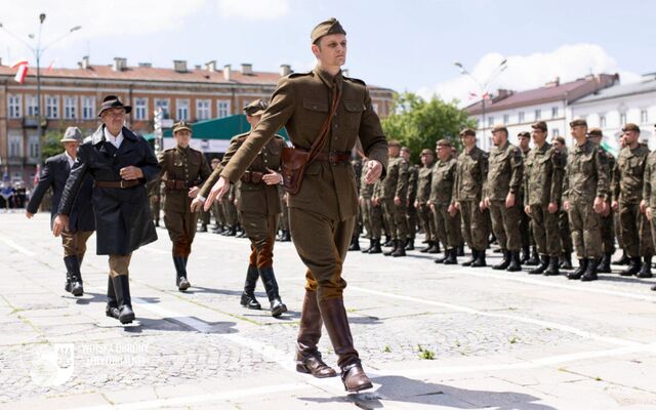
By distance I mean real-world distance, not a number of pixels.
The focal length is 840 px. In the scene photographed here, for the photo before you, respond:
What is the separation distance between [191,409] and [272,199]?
4.16m

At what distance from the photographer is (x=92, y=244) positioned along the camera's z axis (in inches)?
734

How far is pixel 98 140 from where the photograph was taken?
7.62 meters

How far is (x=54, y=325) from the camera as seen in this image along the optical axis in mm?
7383

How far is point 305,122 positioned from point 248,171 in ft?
11.1

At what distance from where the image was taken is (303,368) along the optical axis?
17.7ft

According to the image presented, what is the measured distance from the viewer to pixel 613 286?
10406mm

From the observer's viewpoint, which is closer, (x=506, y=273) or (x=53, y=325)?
(x=53, y=325)

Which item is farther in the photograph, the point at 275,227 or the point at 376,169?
the point at 275,227

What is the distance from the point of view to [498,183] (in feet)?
42.1

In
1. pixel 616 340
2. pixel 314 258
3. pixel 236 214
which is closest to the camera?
pixel 314 258

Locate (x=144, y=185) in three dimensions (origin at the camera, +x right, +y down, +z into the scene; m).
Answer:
(-1.67, -0.18, 7.68)

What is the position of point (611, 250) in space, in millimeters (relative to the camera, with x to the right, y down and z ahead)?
(4209, 677, 12547)

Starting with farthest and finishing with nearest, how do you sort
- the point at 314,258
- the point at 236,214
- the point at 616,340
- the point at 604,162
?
the point at 236,214 → the point at 604,162 → the point at 616,340 → the point at 314,258

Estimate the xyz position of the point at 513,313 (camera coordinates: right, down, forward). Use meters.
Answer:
(1.76, 1.03, 8.03)

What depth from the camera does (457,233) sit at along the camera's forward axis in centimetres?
1420

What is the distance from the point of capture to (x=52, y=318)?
7816mm

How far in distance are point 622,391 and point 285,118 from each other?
254cm

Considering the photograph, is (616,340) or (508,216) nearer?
(616,340)

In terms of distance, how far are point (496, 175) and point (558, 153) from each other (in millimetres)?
1039

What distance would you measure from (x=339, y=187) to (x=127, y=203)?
10.0ft

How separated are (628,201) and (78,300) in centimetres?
768

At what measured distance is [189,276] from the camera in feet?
39.0
